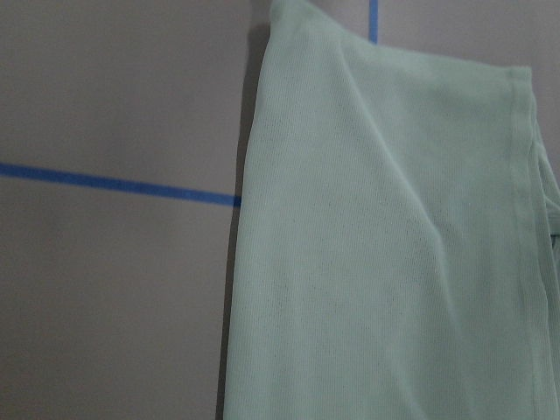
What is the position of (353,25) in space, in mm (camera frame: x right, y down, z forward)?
(74, -190, 414)

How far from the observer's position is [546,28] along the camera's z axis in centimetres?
49.0

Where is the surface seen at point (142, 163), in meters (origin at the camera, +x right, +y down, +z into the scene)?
(-0.113, -0.040, 0.333)

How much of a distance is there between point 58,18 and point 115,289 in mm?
229

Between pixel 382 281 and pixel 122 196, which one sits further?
pixel 382 281

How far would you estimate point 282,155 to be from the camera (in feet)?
1.186

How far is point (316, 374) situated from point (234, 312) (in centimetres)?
8.6

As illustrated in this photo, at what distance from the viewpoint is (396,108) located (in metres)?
0.408

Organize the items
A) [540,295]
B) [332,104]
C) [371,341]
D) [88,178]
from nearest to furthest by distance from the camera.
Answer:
[88,178], [371,341], [332,104], [540,295]

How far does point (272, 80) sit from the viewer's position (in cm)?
36.9

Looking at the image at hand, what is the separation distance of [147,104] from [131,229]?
10.7cm

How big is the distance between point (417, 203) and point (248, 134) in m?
0.174

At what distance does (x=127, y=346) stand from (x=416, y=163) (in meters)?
0.307

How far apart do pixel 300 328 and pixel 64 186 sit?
22.0 centimetres

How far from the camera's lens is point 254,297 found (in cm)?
33.6

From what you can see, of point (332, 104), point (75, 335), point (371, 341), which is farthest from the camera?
point (332, 104)

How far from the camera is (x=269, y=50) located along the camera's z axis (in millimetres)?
369

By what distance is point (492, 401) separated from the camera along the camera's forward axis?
1.225 feet

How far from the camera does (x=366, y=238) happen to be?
372 millimetres

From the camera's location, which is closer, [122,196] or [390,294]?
[122,196]

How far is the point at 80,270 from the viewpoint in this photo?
0.307 metres

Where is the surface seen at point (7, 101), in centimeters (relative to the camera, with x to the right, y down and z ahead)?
(-21.2, -8.7, 31.5)

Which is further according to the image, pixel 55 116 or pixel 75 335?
pixel 55 116
